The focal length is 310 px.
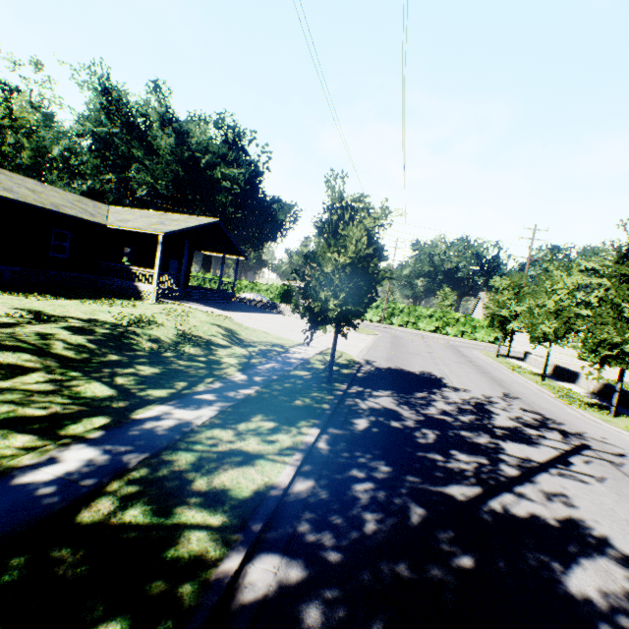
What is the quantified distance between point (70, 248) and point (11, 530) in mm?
21228

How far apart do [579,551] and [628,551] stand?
0.89m

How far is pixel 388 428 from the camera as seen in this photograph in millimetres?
7703

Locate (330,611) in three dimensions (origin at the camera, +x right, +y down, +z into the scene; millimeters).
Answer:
(156, 2864, 3029)

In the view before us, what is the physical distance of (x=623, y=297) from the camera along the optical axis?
39.0ft

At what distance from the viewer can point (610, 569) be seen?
165 inches

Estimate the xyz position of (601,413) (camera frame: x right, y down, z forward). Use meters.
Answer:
(11.39, 3.91, 12.46)

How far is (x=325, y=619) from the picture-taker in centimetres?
295

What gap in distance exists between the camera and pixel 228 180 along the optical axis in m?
63.8

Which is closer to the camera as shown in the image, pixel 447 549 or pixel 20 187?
pixel 447 549

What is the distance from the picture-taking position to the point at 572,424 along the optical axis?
1070cm

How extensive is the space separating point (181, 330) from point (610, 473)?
45.9 ft

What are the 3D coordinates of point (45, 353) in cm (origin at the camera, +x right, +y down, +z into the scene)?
(-681, 98, 797)

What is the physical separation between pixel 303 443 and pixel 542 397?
44.1ft

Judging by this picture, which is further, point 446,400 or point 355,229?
point 446,400

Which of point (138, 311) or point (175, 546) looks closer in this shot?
point (175, 546)

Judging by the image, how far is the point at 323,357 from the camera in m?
14.5

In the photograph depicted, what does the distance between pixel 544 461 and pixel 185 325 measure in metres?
13.1

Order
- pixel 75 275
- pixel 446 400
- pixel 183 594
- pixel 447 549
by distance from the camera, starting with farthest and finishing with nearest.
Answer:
pixel 75 275 → pixel 446 400 → pixel 447 549 → pixel 183 594

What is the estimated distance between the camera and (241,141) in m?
67.7

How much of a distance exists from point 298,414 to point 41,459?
4573 mm

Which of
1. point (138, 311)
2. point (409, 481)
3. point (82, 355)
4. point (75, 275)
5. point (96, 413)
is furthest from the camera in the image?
point (75, 275)

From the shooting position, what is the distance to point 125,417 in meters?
5.89
